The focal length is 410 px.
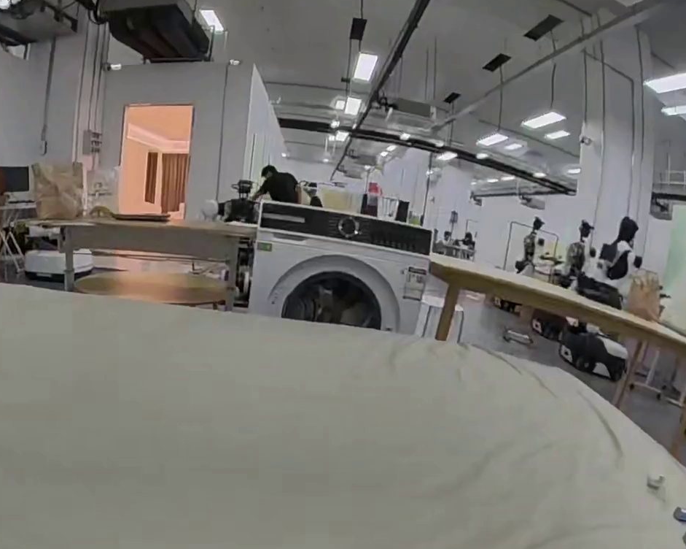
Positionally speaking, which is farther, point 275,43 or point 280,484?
point 275,43

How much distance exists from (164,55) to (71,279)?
16.978ft

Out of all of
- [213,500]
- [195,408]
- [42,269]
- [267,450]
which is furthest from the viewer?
[42,269]

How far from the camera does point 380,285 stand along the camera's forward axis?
1412mm

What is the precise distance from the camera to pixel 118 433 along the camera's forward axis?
346 millimetres

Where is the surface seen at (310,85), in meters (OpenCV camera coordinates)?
(-0.419, -3.840, 8.095)

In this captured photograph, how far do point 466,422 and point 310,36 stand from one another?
28.677ft

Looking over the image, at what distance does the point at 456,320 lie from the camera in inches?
97.14

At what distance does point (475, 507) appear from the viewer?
0.36m

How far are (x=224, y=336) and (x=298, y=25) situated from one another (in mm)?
8589

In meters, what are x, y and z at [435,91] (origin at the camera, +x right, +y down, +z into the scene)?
(2.136, -3.886, 8.486)

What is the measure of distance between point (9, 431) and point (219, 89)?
6410mm

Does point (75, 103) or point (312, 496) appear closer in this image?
point (312, 496)

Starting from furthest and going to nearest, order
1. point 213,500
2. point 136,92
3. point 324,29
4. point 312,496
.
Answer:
point 324,29
point 136,92
point 312,496
point 213,500

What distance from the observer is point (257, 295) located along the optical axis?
4.540ft

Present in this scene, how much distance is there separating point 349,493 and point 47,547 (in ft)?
0.87

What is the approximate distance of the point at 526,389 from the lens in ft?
2.56

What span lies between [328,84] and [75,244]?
7.68 m

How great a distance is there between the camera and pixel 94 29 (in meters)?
4.91

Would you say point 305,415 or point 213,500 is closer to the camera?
point 213,500

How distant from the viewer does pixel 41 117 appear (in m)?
4.82

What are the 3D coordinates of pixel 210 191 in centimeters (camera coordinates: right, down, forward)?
(-190.2, -129.4, 599.7)

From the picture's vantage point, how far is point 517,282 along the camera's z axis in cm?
146.9
